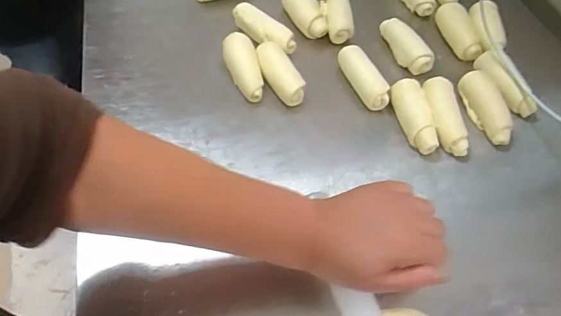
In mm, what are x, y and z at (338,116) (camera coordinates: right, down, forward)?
(71, -50, 515)

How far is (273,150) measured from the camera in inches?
18.69

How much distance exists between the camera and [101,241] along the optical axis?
1.686 ft

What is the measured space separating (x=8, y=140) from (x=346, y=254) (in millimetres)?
229

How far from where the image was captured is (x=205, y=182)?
286mm

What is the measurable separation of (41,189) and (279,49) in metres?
0.355

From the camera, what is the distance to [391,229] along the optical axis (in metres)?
0.319

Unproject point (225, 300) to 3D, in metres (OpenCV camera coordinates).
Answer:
(-0.048, 0.125, 0.372)

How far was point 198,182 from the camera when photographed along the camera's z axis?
0.284 metres

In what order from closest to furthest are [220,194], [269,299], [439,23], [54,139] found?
[54,139]
[220,194]
[269,299]
[439,23]

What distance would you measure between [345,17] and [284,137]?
197mm

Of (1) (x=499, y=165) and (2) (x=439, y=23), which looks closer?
(1) (x=499, y=165)

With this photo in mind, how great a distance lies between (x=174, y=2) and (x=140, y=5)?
0.152 feet

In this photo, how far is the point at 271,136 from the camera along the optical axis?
1.582 feet

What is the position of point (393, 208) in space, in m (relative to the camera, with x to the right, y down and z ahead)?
(0.089, 0.040, 0.334)

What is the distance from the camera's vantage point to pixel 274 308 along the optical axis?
0.369m

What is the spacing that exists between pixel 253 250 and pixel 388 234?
0.331ft

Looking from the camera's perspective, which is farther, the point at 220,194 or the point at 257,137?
the point at 257,137

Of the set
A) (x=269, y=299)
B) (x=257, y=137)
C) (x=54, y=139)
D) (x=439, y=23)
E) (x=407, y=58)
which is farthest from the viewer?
(x=439, y=23)

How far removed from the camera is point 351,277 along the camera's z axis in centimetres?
32.2

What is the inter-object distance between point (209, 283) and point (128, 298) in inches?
2.75

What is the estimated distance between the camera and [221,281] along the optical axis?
15.00 inches

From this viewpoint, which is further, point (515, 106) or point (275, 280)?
point (515, 106)
